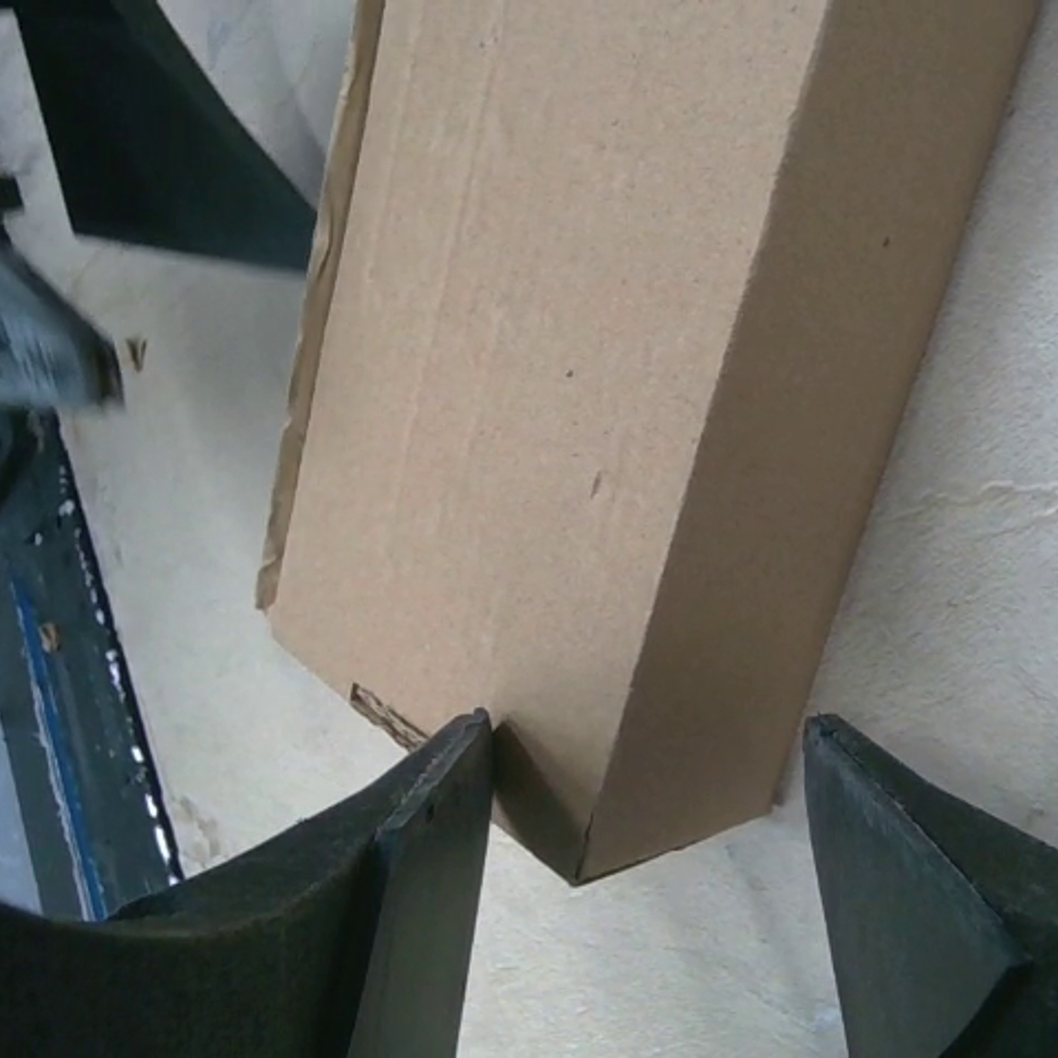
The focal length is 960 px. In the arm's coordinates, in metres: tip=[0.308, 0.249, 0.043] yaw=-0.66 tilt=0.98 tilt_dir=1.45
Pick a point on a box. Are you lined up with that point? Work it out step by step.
Box: pixel (651, 186)
Spot straight below the gripper: (653, 711)
Offset right in the image: about 0.012 m
Offset up in the image: about 0.075 m
Image right, in the arm's axes = (cos(yaw), sin(yaw)) = (cos(-0.66), sin(-0.66)) = (0.790, -0.613)
Image up, in the arm's axes = (-sin(yaw), cos(yaw)) = (0.613, 0.790)
Move = offset right * image right + offset up * image up = 0.012 * (0.790, -0.613) + 0.075 * (0.613, 0.790) = (0.055, 0.052) m
New position = tip + move = (0.308, 0.249) + (0.055, 0.052) = (0.363, 0.301) m
Distance to move = sqrt(0.055^2 + 0.052^2) = 0.076 m
Lined up (within 0.02 m)? 0.076 >= 0.02, so no
